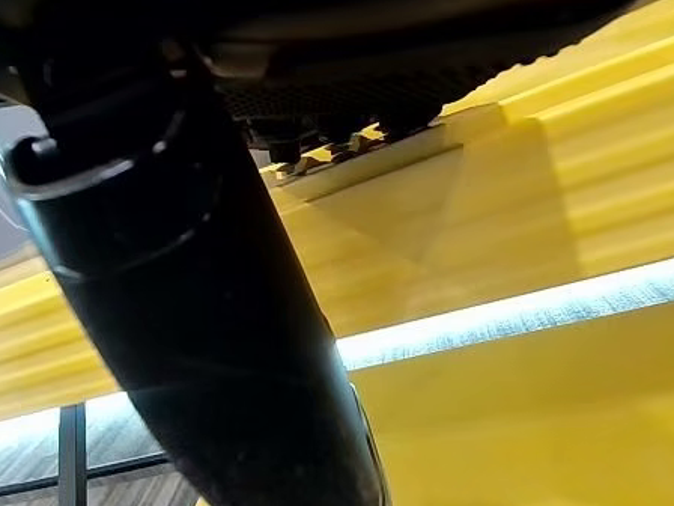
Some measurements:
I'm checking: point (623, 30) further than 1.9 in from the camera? yes
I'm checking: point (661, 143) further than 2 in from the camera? yes
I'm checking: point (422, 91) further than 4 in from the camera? no
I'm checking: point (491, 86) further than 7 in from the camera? no
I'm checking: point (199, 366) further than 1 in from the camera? yes
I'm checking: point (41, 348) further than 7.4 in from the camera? no
